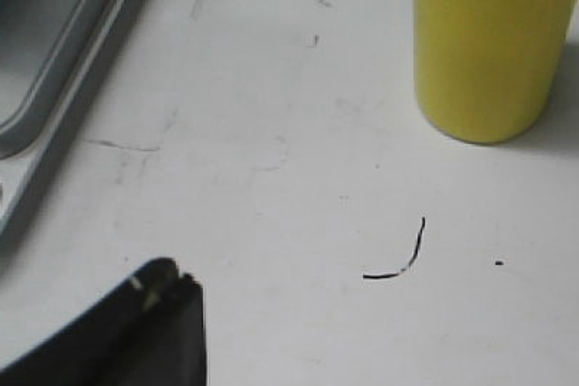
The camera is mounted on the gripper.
**Estimate the left/right move needed to align the gripper with the scale seen at (15, 77). (in centimeters)**
Left: 16.5 cm.

